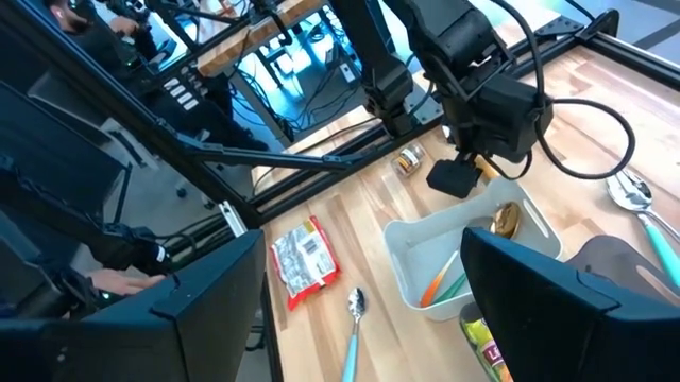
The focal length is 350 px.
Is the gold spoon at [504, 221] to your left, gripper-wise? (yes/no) no
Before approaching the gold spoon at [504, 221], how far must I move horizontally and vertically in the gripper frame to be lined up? The gripper should go 22.2 cm to the right and 15.8 cm down.
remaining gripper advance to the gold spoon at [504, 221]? Something like 34.0 cm.
